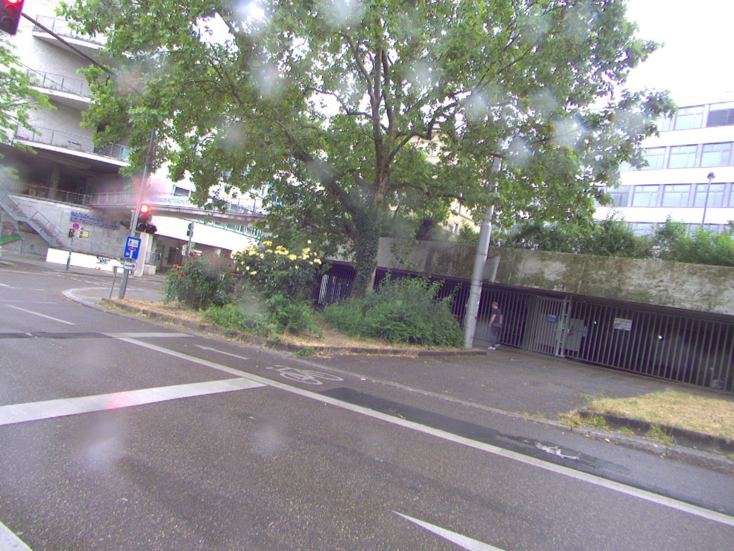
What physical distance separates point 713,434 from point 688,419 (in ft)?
2.13

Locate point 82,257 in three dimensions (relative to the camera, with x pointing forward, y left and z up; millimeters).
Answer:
(35631, 22450, 1337)

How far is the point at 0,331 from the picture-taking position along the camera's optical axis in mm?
7543

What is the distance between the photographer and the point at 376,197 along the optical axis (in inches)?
645

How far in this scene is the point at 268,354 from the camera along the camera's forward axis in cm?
907

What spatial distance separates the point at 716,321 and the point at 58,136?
4663cm

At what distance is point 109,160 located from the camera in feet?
122

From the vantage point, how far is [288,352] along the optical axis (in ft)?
30.9

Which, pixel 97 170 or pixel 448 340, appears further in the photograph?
pixel 97 170

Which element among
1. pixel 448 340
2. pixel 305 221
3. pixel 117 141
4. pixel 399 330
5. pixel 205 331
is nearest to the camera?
pixel 205 331

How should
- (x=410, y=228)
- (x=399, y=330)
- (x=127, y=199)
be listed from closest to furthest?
1. (x=399, y=330)
2. (x=410, y=228)
3. (x=127, y=199)

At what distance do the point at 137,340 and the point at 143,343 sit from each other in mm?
399

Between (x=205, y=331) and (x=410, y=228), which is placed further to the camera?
(x=410, y=228)

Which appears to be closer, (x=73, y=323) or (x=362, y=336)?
(x=73, y=323)

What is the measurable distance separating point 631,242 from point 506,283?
4.77 metres

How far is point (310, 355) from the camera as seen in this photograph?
9440 millimetres

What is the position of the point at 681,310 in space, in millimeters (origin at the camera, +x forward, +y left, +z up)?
(15575, -10755, -1161)

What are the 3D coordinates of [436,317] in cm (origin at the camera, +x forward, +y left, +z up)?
(1417, -219, -129)

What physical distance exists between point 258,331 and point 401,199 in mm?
13967

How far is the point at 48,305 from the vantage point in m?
11.9

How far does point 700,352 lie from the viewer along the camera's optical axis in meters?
41.5

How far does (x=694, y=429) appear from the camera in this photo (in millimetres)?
6288

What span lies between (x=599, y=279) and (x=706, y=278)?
3.21 meters
